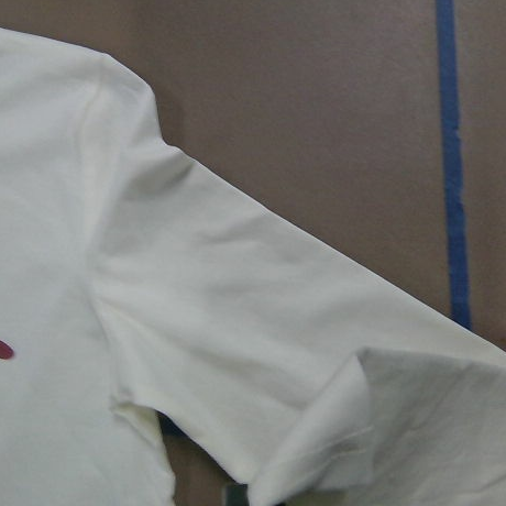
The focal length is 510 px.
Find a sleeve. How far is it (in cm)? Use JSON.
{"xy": [292, 400], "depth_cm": 29.3}
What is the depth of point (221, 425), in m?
0.299
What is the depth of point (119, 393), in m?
0.312
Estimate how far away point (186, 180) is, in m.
0.328
